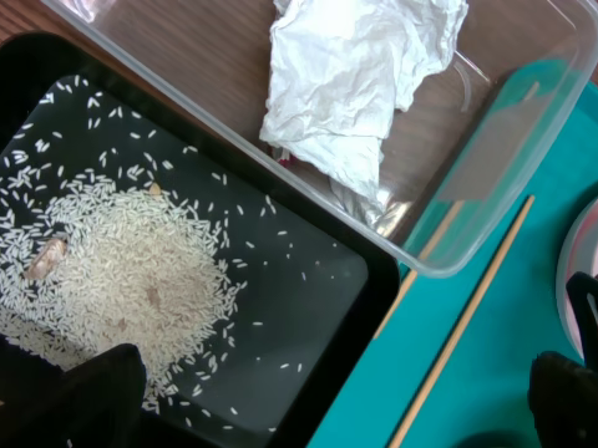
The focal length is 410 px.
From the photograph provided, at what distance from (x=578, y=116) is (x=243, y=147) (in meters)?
0.286

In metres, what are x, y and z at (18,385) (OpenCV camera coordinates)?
(-0.168, 0.097, 0.259)

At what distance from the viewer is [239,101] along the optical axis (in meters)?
0.288

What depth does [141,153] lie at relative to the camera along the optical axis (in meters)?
0.278

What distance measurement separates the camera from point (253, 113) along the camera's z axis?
289 millimetres

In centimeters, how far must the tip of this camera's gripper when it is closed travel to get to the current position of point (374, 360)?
21.6

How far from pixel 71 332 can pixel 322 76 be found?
22.6 centimetres

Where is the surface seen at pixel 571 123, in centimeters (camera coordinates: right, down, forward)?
(22.6, -8.4, 31.2)

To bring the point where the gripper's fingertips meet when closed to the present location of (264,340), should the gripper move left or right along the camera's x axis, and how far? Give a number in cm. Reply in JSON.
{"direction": "left", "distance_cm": 3.2}

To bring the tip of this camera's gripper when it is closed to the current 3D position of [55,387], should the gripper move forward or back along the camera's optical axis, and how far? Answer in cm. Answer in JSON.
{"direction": "back", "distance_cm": 2.1}

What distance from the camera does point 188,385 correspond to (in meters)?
0.282

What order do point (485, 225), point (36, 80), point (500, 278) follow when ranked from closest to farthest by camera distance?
point (485, 225)
point (36, 80)
point (500, 278)

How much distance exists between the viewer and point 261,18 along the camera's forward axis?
0.290 m

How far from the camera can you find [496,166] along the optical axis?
0.229 m

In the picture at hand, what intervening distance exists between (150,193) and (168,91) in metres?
0.098

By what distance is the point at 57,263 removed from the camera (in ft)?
0.894

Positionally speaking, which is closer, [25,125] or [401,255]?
[401,255]

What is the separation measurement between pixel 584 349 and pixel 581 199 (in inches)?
5.56

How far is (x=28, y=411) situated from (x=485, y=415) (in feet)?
1.076

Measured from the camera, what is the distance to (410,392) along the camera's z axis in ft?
0.979

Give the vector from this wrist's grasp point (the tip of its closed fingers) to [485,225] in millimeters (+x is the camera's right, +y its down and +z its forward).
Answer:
(89, -33, 109)

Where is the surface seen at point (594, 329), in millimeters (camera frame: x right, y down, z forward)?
(183, 65, 230)

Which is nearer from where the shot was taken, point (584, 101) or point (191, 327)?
point (191, 327)

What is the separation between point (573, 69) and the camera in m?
0.209

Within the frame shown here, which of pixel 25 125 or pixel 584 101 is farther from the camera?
pixel 584 101

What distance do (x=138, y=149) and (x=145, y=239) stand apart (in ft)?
0.195

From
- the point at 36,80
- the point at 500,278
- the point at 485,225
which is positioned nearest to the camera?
the point at 485,225
